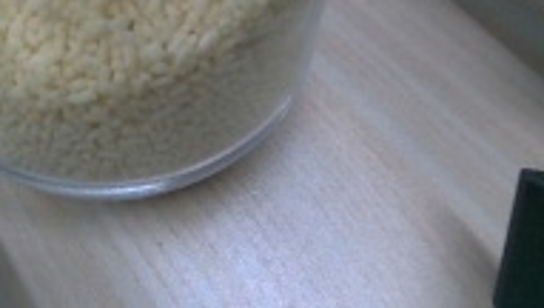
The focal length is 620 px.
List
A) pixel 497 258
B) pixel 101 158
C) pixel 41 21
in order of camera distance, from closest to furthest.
pixel 41 21, pixel 101 158, pixel 497 258

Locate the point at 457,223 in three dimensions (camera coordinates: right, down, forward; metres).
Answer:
(0.036, 0.014, 0.136)

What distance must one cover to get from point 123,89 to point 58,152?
0.021 meters

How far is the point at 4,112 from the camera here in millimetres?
97

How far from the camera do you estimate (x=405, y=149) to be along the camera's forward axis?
142mm

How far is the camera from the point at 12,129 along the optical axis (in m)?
0.101

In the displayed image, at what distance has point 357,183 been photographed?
0.448ft

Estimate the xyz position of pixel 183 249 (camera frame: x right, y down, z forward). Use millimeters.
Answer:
(-18, 19, 124)

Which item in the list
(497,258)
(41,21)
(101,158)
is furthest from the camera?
(497,258)

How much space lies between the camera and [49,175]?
4.41 inches

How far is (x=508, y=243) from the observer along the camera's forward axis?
9.8 cm

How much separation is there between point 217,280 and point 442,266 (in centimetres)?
4.4

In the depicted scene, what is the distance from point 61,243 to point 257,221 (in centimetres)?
4.0

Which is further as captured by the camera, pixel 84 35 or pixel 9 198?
pixel 9 198

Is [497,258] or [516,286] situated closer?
[516,286]

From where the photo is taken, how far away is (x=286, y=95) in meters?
0.125

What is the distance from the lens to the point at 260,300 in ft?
0.400

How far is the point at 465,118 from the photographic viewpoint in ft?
0.483

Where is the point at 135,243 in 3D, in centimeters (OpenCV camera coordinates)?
(-2.8, 1.8, 12.3)

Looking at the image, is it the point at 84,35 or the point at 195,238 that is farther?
the point at 195,238

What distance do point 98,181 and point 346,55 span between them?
0.222ft
